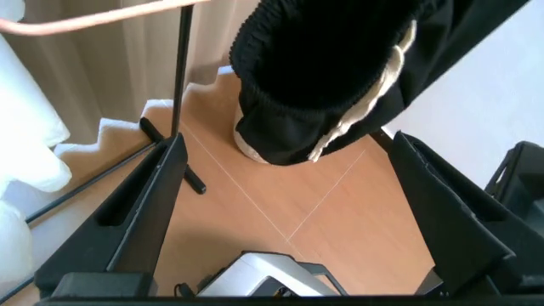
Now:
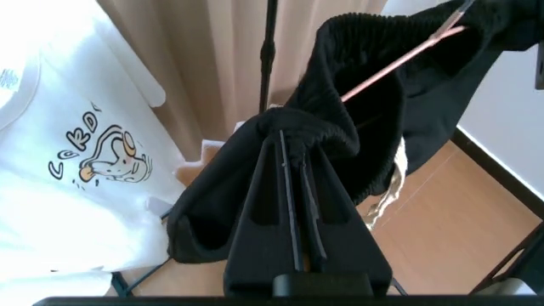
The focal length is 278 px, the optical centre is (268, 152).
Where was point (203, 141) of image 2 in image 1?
[102, 120]
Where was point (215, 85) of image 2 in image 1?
[118, 41]
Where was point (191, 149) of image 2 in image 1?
[84, 128]
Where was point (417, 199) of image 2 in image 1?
[341, 188]
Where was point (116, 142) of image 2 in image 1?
out of view
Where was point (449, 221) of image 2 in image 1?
[369, 208]
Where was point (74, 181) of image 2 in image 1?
out of view
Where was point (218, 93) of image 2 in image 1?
[121, 55]
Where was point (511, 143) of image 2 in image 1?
[417, 133]
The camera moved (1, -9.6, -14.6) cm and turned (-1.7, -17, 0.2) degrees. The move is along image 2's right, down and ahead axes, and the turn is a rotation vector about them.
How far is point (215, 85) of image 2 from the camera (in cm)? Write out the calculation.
Same point in image 1: (118, 41)
Lens distortion: small
With the camera's turn undone = (118, 41) rotated by (1.7, 17, -0.2) degrees = (211, 44)
Parallax in y = 44 - 85 = -41 px
Pixels from centre = 44 - 152 = -108 px
Depth = (focal length * move down - pixels from centre * move ahead) / parallax = (278 * (-9.6) - (-108) * (-14.6)) / (-41) = (-2668.8 - 1576.8) / (-41) = -4245.6 / (-41) = 103.6 cm
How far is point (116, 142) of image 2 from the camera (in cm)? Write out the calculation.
Same point in image 1: out of view, so can't triangulate
Depth ~ 53.3 cm
